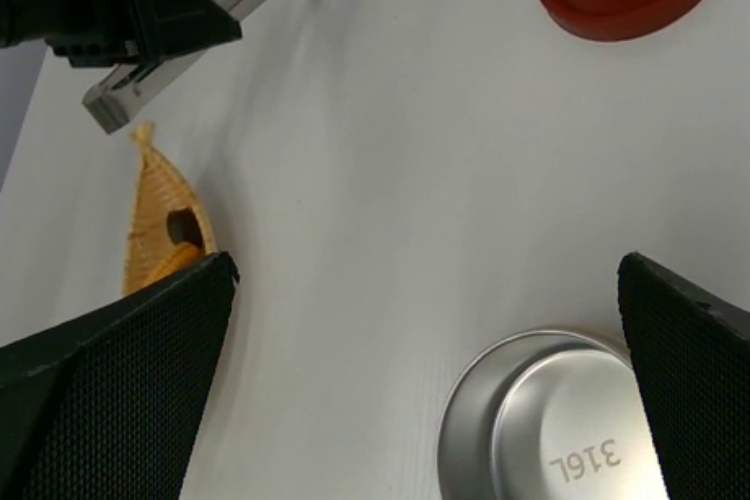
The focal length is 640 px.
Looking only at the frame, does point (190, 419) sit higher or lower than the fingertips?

Lower

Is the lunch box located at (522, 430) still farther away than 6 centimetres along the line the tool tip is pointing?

Nope

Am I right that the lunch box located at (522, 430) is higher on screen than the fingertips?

Nope

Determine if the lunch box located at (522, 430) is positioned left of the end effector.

Nope

